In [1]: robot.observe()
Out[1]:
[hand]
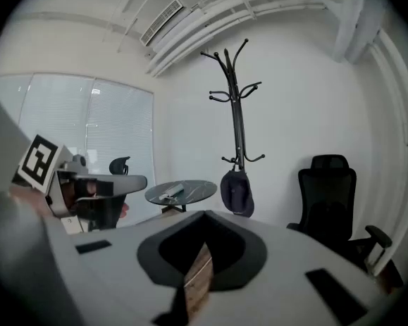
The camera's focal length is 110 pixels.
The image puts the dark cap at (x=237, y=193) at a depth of 0.45 m.
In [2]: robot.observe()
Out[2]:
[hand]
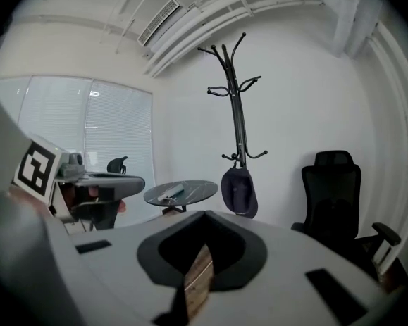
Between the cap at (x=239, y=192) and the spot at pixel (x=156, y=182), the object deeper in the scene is the spot at pixel (x=156, y=182).
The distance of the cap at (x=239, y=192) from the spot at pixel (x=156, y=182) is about 1.71 m.
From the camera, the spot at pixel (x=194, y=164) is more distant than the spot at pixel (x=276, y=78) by 0.74 m.
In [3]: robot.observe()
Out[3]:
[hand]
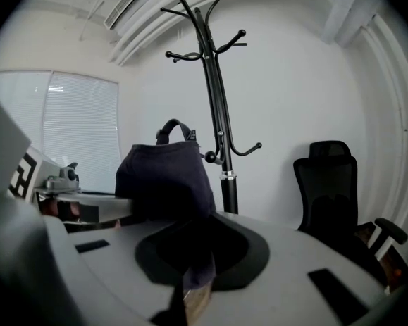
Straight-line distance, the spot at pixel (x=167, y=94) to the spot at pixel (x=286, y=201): 1.67 m.
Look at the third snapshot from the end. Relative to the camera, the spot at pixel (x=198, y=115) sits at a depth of 1.42 m.
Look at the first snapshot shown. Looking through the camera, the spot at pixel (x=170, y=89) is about 1.75 m away.
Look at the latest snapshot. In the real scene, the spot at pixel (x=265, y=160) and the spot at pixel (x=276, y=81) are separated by 0.67 m, point to point.
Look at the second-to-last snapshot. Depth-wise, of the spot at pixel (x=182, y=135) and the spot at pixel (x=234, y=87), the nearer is the spot at pixel (x=234, y=87).
